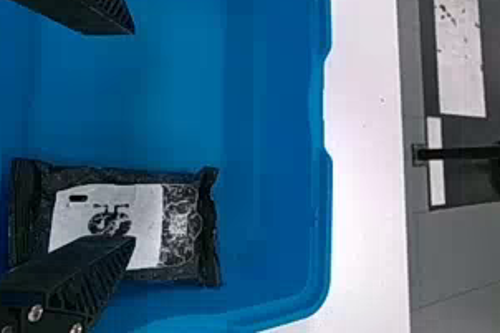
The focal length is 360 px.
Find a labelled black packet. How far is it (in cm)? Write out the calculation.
Position in the image: (73, 202)
Edges: (8, 217), (215, 227)
Size in pixels = √((215 − 8)² + (227 − 217)²) = 207 px
True size ≈ 13.2 cm
Depth = focal length × true size / size in pixels = 360 × 13.2 / 207 = 23.0 cm
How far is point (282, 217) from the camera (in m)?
0.296
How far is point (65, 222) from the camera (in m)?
0.218
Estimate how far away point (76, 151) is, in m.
0.254
